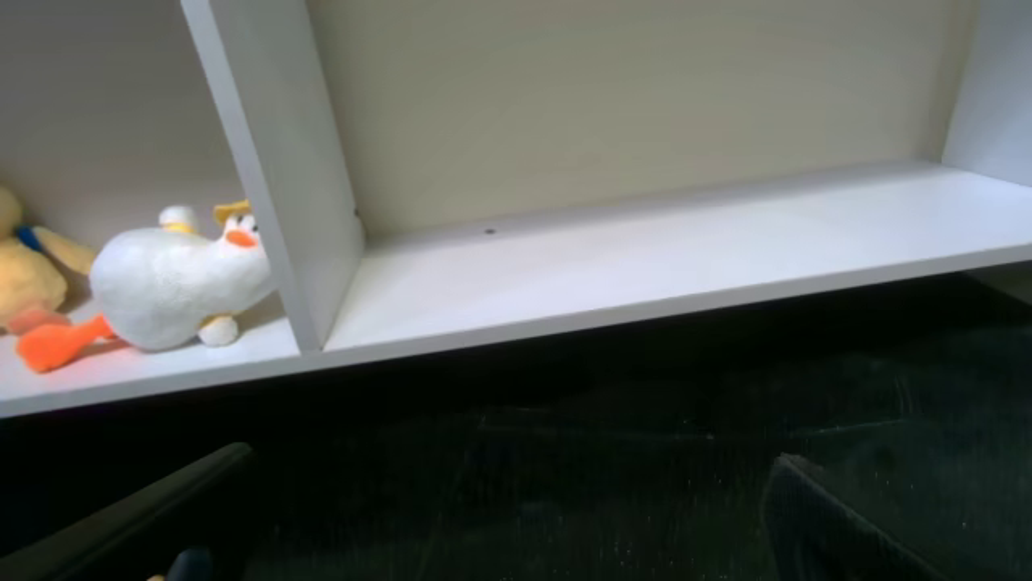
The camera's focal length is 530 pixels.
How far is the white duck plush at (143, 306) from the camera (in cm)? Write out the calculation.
Real size ≈ 7.0 cm
Opposite edges: (133, 231), (150, 349)
Size in pixels = √((150 − 133)² + (349 − 231)²) = 119 px
Depth = focal length × real size / size in pixels = 530 × 7.0 / 119 = 31.2 cm
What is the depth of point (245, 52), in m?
0.26
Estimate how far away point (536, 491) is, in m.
0.32
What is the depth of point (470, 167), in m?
0.43
